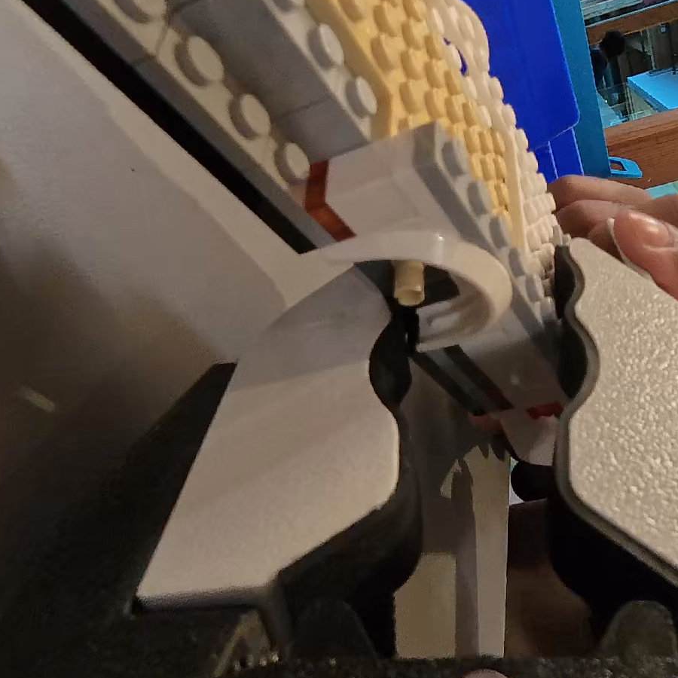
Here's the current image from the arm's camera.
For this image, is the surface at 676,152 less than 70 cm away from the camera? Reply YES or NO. NO.
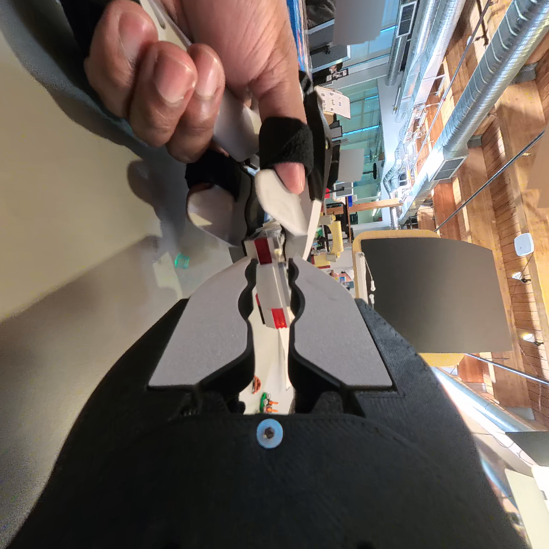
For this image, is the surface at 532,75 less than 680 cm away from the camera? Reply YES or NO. YES.
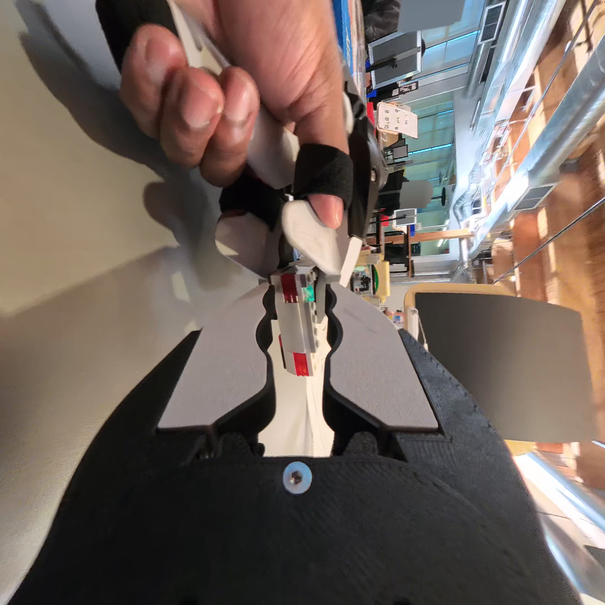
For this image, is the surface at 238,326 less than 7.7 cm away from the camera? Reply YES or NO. NO.
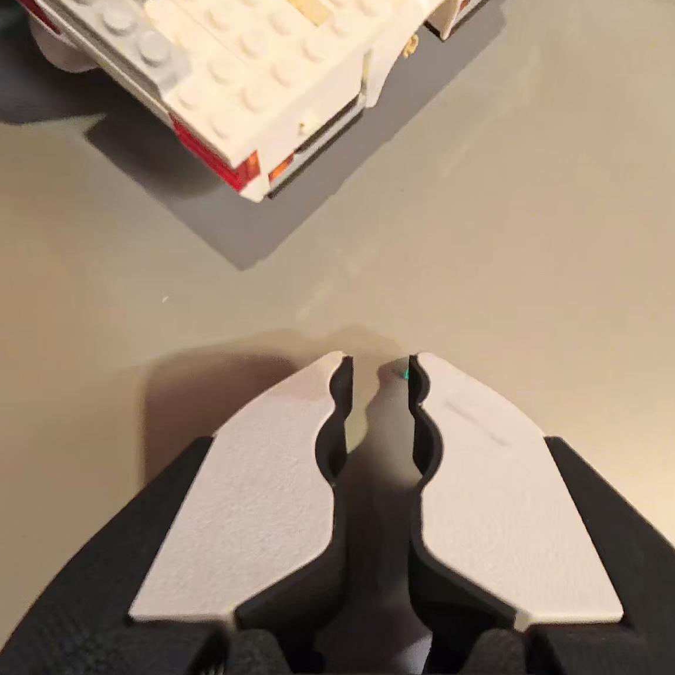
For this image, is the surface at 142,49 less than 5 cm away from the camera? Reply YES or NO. NO.
